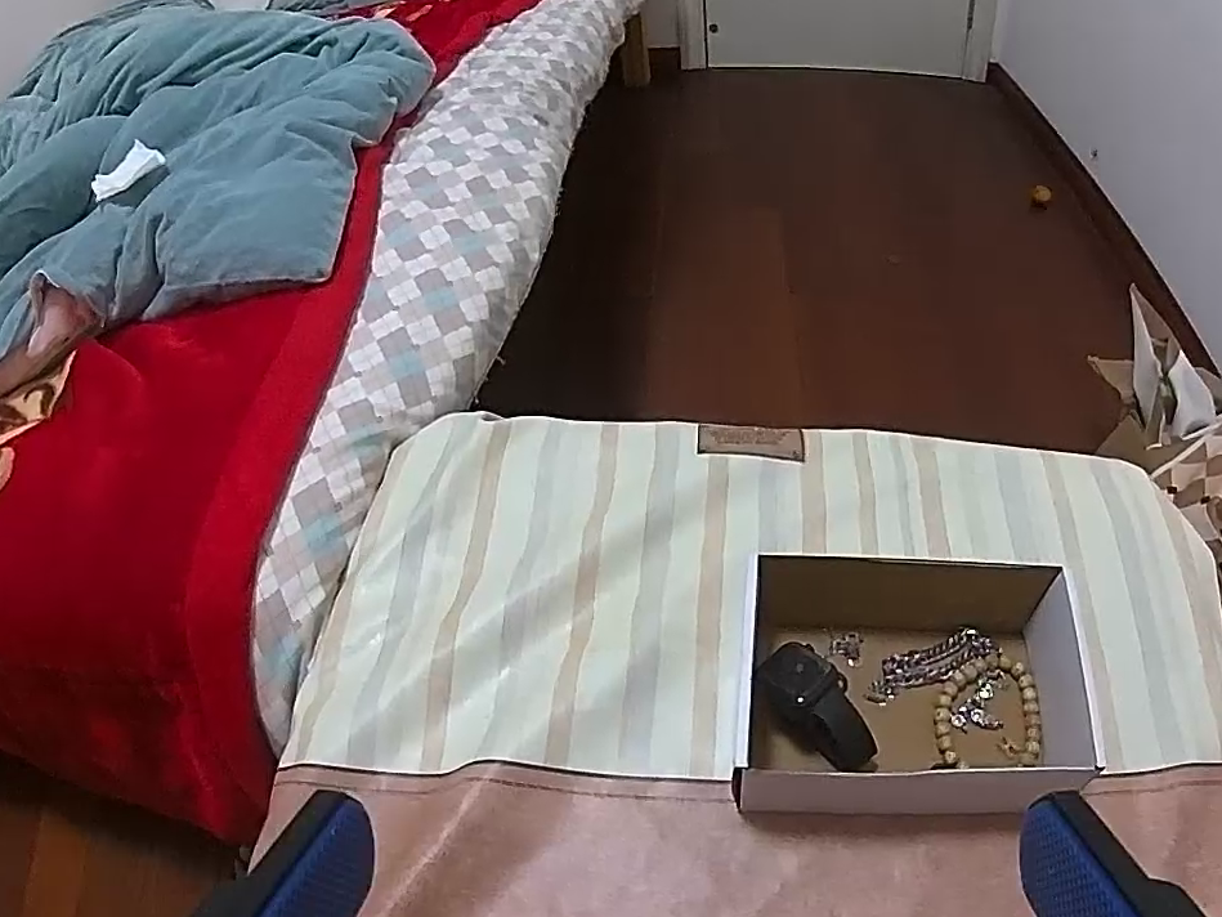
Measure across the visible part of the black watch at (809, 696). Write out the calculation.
Actual size ≈ 7.7 cm
Opposite edges: (769, 656), (872, 759)
Apparent size = sqrt((872 - 769)^2 + (759 - 656)^2) = 146 px
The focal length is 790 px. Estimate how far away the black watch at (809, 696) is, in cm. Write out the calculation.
Distance from the camera = focal length * actual size / apparent size = 790 * 7.7 / 146 = 41.7 cm
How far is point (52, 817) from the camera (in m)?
0.811
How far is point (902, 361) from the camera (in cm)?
125.3
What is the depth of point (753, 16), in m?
1.882
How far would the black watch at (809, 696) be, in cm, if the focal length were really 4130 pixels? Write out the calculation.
Distance from the camera = focal length * actual size / apparent size = 4130 * 7.7 / 146 = 217.8 cm
